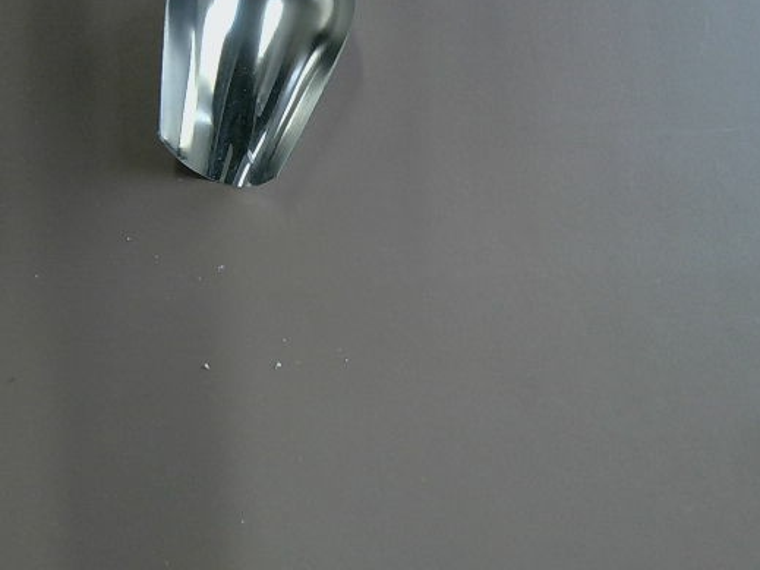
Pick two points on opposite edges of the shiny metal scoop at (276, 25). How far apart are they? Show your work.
Actual size ~ 9.5 cm
Endpoints: (165, 18), (348, 31)
Size in pixels = sqrt((348 - 165)**2 + (31 - 18)**2) = 183 px
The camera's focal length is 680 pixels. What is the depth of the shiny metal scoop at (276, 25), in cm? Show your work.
Depth = focal length * actual size / size in pixels = 680 * 9.5 / 183 = 35.3 cm
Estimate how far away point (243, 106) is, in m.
0.363
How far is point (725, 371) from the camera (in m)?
0.388
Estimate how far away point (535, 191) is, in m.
0.389
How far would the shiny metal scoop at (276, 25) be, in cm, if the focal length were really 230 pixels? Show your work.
Depth = focal length * actual size / size in pixels = 230 * 9.5 / 183 = 11.9 cm
